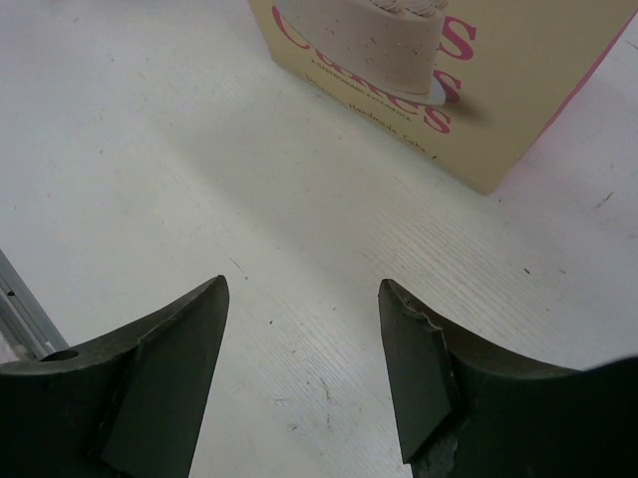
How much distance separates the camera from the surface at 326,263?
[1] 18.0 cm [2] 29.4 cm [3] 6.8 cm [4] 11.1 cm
2
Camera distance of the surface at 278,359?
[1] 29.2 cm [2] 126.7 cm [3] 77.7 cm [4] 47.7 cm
1
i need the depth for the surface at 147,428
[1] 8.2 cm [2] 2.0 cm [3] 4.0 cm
1
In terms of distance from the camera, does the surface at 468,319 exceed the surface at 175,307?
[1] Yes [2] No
1
